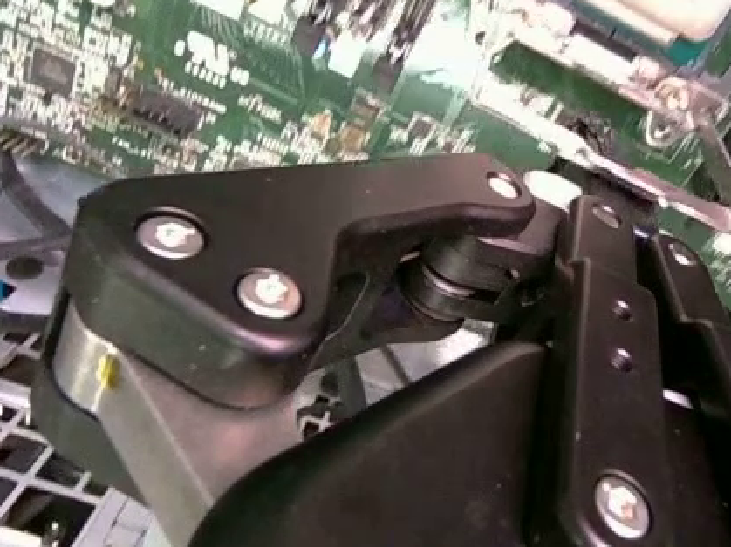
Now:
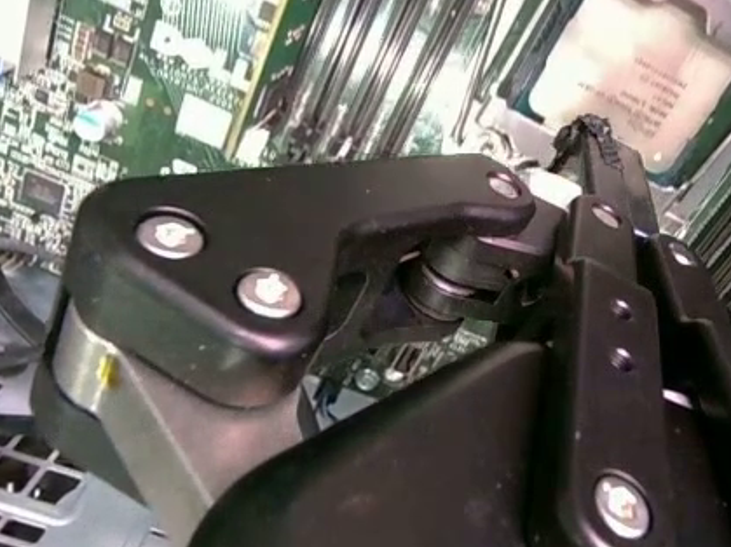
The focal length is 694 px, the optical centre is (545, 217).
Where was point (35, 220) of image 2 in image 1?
[46, 101]
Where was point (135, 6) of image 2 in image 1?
out of view
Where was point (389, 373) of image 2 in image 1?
hidden
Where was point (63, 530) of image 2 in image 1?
hidden
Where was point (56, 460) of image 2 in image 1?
hidden
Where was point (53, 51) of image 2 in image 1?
out of view
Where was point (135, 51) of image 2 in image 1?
out of view
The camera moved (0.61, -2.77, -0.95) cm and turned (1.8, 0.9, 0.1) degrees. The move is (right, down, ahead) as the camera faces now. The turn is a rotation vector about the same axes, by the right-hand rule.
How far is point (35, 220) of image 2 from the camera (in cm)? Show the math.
Same point in image 1: (46, 101)
Lens distortion: too large to triangulate
Estimated depth ≈ 20.5 cm
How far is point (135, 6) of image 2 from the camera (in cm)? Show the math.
Same point in image 1: out of view, so can't triangulate
Estimated depth ≈ 17.4 cm
